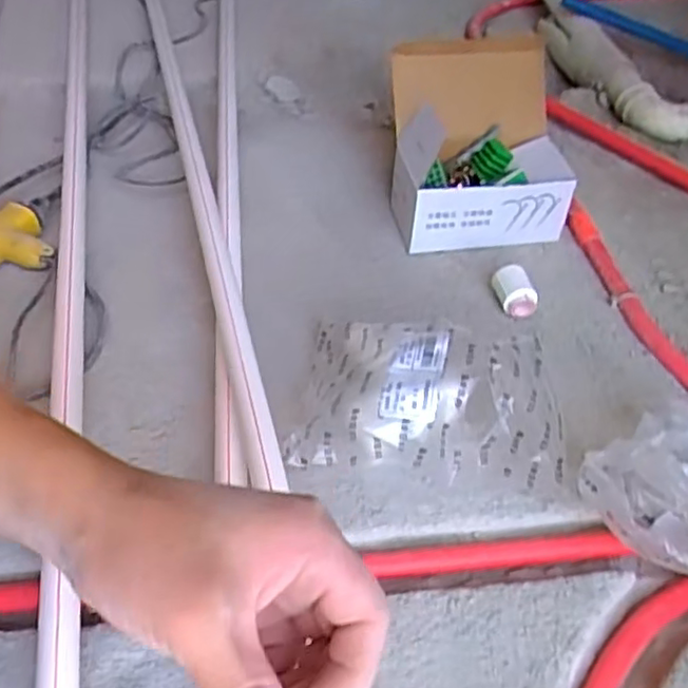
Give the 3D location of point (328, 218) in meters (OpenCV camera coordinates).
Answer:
(-0.017, -0.142, 0.787)

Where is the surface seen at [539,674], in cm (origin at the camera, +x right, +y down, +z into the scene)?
(12.9, 21.9, 45.7)

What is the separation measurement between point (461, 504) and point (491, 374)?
0.349ft

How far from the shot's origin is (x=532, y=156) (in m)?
0.770

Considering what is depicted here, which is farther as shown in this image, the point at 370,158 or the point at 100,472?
the point at 370,158

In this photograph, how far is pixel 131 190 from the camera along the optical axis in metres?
0.806

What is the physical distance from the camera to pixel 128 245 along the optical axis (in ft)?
2.489

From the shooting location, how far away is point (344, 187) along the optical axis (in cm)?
83.6

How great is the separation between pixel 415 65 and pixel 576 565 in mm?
545

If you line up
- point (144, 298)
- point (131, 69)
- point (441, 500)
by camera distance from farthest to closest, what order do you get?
point (131, 69) → point (144, 298) → point (441, 500)

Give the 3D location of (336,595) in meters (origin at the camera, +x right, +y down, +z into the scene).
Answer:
(-0.003, 0.096, 0.265)

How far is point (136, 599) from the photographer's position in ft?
0.779

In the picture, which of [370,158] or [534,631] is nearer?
[534,631]

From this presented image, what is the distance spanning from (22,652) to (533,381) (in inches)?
15.92

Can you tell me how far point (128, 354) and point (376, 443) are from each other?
0.281m

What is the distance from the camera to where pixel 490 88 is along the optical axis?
0.801 m

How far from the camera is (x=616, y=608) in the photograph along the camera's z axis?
49.9cm

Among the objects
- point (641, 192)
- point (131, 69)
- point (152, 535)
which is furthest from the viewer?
point (131, 69)

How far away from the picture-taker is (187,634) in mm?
234

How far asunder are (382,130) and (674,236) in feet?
1.346

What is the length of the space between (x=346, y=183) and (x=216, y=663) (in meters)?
0.681

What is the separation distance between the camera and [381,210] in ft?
2.606

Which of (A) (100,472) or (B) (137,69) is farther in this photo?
(B) (137,69)
